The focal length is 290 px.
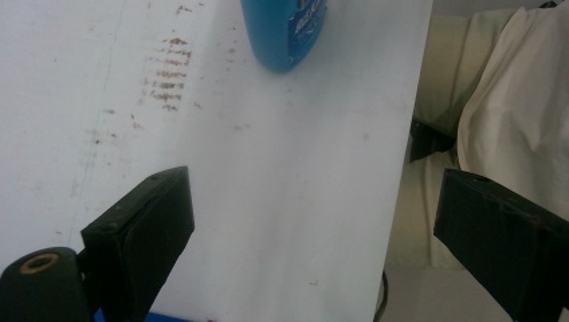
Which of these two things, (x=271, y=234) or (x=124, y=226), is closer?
(x=124, y=226)

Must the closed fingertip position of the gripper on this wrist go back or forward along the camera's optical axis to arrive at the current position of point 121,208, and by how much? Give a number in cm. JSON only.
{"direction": "back", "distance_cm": 4.5}

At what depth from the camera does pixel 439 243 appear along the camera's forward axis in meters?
0.377

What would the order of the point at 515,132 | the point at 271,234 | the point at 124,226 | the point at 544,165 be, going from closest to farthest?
the point at 124,226, the point at 271,234, the point at 544,165, the point at 515,132

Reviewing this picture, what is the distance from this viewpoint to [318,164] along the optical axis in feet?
0.903

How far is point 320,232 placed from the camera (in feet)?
0.891

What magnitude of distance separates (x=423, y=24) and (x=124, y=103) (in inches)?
11.85

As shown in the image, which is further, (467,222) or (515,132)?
(515,132)

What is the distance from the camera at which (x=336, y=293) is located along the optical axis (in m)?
0.268

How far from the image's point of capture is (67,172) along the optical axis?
27.9 centimetres

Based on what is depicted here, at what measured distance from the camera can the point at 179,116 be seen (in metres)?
0.280

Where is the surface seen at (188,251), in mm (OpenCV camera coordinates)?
(-89, 85, 273)

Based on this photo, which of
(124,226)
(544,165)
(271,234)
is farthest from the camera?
(544,165)

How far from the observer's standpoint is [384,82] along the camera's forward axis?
0.278 metres

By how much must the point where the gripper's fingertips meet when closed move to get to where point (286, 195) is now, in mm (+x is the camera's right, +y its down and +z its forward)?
(-8, 26, 162)

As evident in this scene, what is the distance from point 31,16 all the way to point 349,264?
1.292 feet

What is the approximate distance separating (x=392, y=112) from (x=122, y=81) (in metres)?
0.263

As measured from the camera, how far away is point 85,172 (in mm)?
278

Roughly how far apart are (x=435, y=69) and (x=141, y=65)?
14.93 inches

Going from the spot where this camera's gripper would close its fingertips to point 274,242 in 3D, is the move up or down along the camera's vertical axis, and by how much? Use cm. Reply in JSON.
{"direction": "down", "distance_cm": 6.9}

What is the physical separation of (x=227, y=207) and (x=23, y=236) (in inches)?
7.82

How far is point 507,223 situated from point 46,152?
355 millimetres

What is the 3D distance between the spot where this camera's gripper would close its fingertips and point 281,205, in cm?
16.6

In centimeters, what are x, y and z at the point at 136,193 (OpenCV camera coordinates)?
(-3.8, 0.9, 7.5)

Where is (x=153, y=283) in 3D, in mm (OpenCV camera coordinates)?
(-32, 30, 70)

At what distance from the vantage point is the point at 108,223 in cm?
6.1
